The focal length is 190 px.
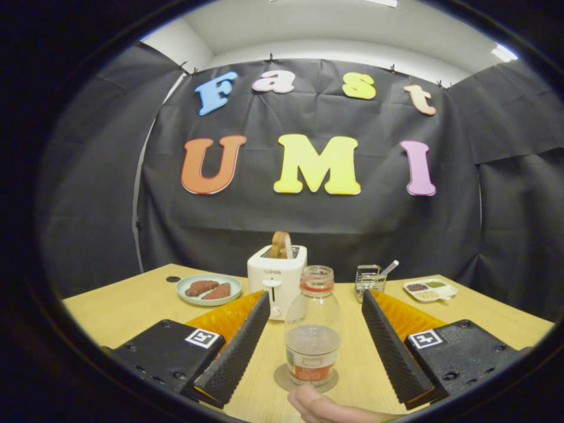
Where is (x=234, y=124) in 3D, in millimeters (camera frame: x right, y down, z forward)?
(-242, -472, 816)

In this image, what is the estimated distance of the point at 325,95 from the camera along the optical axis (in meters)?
0.775

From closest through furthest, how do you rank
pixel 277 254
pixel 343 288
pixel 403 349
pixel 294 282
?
pixel 403 349 → pixel 294 282 → pixel 277 254 → pixel 343 288

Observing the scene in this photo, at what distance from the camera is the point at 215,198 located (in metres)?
0.775

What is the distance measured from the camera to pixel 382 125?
28.31 inches

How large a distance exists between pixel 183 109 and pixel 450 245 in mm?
1634

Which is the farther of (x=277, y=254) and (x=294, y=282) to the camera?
(x=277, y=254)

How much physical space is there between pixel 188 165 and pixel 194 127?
25.8cm

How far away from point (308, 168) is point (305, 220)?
23.5 cm

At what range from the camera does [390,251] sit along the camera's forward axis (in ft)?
2.128

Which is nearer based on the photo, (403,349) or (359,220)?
(403,349)

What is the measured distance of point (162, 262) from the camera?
31.75 inches

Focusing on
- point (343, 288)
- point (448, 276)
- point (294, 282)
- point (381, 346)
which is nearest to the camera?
point (381, 346)

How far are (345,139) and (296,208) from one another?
0.397m

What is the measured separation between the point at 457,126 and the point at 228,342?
1.300 m

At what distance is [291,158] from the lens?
2.455 ft

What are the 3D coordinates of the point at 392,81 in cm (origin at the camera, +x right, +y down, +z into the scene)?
(58.4, -89.5, 73.4)

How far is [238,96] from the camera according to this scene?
839mm

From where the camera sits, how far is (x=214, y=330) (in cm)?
8.1

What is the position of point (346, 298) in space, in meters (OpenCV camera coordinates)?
(0.169, 0.273, 0.455)

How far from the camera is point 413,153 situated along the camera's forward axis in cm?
67.2

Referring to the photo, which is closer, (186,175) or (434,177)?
(434,177)

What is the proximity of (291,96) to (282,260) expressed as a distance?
87.0 cm
